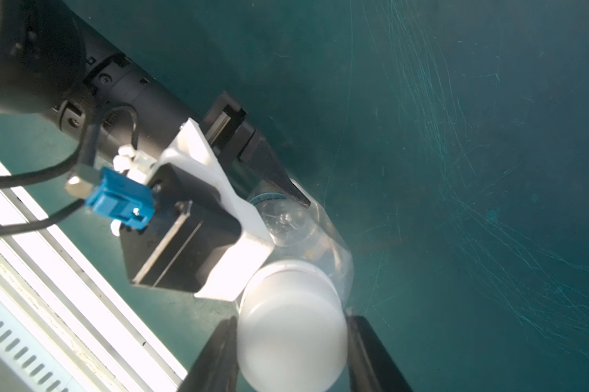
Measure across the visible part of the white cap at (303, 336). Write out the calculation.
Actual size ≈ 3.6 cm
Edges: (237, 336), (347, 336)
Apparent size = 347 - 237 = 110 px
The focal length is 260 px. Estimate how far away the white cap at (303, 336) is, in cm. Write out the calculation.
Distance = focal length · actual size / apparent size = 260 · 3.6 / 110 = 8.5 cm
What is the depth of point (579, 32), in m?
0.247
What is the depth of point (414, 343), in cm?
27.6
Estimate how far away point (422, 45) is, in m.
0.243
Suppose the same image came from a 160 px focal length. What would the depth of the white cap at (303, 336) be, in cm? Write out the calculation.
Distance = focal length · actual size / apparent size = 160 · 3.6 / 110 = 5.2 cm
